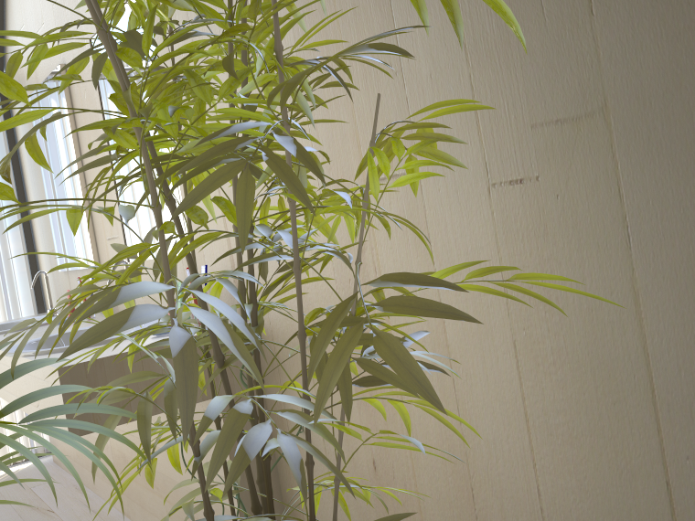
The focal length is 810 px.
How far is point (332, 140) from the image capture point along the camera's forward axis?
175cm

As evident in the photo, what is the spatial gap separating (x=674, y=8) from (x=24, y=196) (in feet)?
13.1

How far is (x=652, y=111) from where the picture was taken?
3.56 ft

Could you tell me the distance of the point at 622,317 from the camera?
1191 mm

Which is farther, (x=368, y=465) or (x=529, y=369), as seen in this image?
(x=368, y=465)

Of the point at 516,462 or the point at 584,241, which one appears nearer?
the point at 584,241

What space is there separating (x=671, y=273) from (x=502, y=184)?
332 mm

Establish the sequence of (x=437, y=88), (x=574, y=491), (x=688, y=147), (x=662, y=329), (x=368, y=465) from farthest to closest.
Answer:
(x=368, y=465), (x=437, y=88), (x=574, y=491), (x=662, y=329), (x=688, y=147)

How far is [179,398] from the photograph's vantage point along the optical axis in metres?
0.64

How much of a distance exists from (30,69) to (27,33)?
0.08 meters

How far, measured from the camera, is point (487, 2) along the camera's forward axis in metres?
0.87

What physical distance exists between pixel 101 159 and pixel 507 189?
0.65m

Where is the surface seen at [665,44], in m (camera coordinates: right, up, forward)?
(0.41, 0.28, 1.05)

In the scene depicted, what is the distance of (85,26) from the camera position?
3.05 meters

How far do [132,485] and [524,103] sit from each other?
7.71 feet

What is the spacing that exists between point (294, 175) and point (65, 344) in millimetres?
2245

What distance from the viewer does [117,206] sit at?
10.1 feet

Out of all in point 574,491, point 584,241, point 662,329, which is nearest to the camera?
point 662,329

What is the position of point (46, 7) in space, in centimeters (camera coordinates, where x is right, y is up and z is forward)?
(-131, 110, 346)

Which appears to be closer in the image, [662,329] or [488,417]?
[662,329]

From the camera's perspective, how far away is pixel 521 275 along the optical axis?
2.99 feet

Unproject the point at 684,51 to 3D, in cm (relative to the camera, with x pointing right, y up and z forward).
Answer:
(43, 27, 103)

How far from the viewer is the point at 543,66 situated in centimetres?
123
